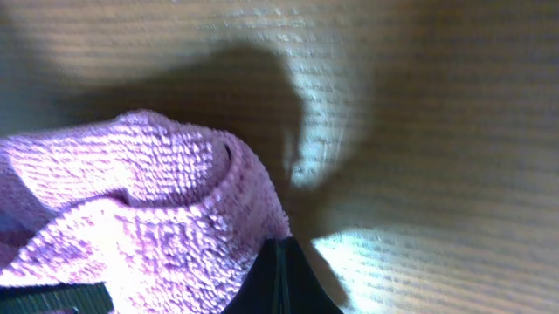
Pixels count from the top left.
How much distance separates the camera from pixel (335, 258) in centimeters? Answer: 9.9
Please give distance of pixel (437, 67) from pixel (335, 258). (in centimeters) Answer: 6.8
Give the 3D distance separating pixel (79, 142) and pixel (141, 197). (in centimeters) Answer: 2.6
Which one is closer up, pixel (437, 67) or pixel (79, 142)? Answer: pixel (437, 67)
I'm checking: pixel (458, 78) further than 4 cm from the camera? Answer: Yes
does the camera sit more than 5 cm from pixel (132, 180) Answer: Yes
